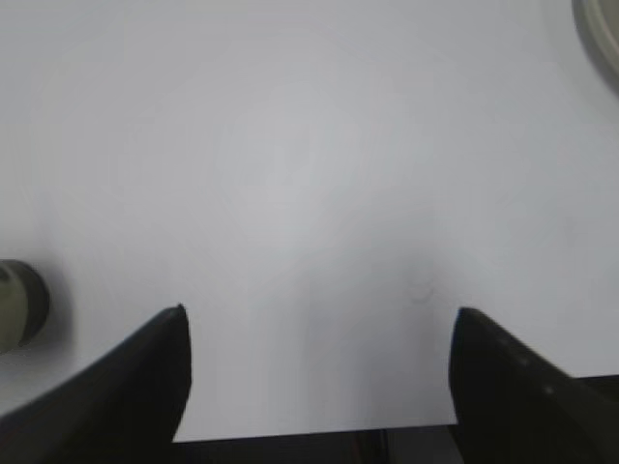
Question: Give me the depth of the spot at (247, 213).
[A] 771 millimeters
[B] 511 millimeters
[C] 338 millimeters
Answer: C

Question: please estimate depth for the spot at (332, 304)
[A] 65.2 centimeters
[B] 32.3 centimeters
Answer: B

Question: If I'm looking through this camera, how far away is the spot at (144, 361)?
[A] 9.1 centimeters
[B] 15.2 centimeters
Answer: A

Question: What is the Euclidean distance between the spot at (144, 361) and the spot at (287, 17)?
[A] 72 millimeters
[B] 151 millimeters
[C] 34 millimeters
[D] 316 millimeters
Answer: D

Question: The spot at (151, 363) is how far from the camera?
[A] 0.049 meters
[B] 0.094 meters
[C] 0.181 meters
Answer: B

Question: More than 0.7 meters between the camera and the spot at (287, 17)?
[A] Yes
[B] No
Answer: B

